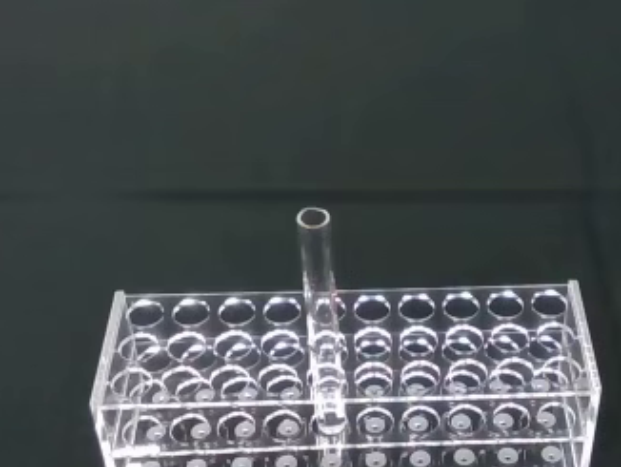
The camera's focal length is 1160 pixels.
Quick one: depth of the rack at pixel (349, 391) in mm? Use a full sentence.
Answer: The rack at pixel (349, 391) appears at a camera distance of 597 mm.
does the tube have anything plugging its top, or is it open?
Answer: its top is open.
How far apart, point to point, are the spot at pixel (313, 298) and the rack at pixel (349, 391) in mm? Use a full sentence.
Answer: A straight line from the spot at pixel (313, 298) to the rack at pixel (349, 391) would be 55 mm long.
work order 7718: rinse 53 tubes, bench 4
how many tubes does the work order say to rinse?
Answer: it says to rinse 53 tubes.
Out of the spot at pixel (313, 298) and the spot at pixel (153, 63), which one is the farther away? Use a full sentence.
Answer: When the spot at pixel (313, 298) and the spot at pixel (153, 63) are compared by camera distance, the farther is the spot at pixel (153, 63).
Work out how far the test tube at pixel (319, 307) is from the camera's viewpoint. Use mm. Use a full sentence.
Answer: In this image, the depth of the test tube at pixel (319, 307) is roughly 584 mm.
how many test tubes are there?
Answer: there's just one.
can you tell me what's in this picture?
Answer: it shows a clear plastic rack with rows of round holes and a glass tube standing in it, against a dark background.
